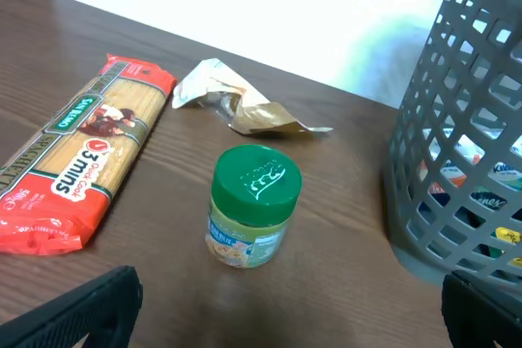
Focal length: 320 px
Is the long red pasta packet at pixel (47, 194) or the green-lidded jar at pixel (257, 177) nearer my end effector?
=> green-lidded jar
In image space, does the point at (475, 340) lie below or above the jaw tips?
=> Below
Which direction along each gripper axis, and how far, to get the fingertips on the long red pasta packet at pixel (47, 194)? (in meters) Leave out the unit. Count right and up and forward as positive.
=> -0.182, -0.044, 0.131
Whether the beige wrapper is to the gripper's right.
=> Nope
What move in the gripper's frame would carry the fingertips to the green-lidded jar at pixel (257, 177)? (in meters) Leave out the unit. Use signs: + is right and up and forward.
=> -0.024, -0.030, 0.133
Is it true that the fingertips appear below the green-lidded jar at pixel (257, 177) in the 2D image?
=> Yep
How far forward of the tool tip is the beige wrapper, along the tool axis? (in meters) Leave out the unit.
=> 0.344
